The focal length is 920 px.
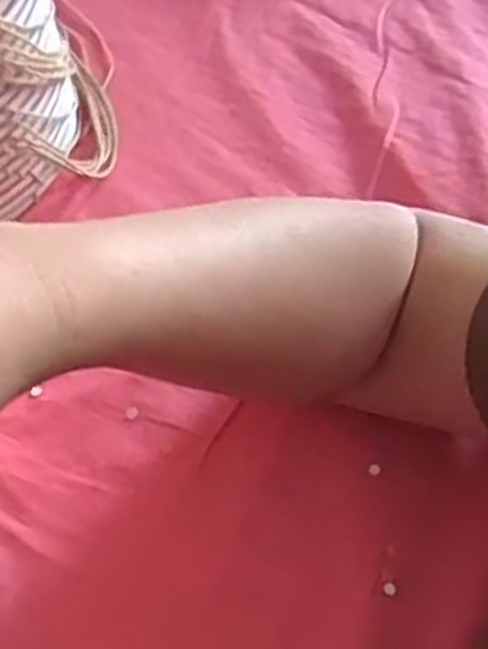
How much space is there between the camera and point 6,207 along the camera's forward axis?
0.47m

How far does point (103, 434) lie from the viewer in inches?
16.56

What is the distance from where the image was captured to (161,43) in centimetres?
54.8

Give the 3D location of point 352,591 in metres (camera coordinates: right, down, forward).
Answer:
(0.046, 0.114, 0.388)

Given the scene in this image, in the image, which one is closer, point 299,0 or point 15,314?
point 15,314

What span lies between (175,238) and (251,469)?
5.67 inches

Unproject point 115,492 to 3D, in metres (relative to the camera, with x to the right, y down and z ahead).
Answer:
(-0.058, 0.075, 0.408)

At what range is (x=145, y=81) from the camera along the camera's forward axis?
53.1cm

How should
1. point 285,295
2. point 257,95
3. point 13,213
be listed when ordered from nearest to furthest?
point 285,295 → point 13,213 → point 257,95

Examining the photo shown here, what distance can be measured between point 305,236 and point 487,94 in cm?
24.5

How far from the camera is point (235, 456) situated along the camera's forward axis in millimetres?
414

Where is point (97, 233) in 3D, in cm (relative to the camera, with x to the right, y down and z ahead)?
(-4.5, -2.7, 28.4)

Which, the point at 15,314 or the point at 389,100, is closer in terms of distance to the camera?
the point at 15,314

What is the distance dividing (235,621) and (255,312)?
144 mm

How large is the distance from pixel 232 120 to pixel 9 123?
0.13 metres

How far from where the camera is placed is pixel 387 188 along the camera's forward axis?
495mm

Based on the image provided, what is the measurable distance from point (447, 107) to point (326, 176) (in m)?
0.08

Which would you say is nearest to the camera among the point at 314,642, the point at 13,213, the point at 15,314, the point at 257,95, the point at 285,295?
the point at 15,314

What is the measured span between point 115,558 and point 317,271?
156mm

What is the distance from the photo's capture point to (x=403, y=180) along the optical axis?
19.44 inches

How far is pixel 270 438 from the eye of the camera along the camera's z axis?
417 millimetres

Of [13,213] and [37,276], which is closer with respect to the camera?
[37,276]

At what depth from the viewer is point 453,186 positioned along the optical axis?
48.7cm
